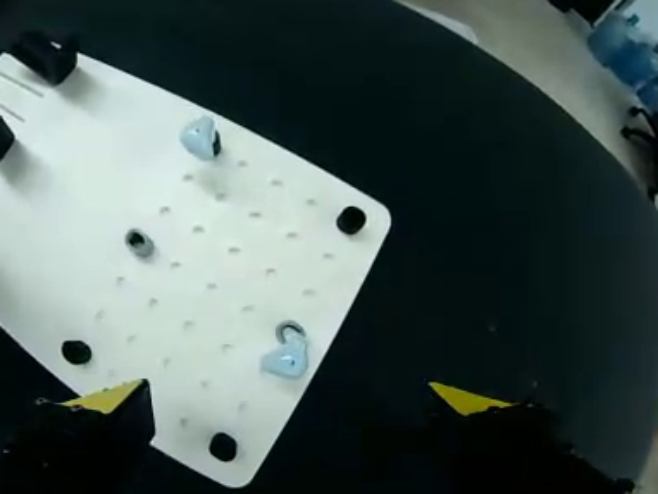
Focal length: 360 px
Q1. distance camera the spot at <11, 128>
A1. 15.1 centimetres

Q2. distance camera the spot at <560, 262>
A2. 22.0 centimetres

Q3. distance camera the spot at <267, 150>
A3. 18.1 centimetres

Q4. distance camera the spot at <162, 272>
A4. 15.5 centimetres

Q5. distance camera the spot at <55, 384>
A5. 13.4 centimetres

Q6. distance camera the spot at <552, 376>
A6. 19.9 centimetres

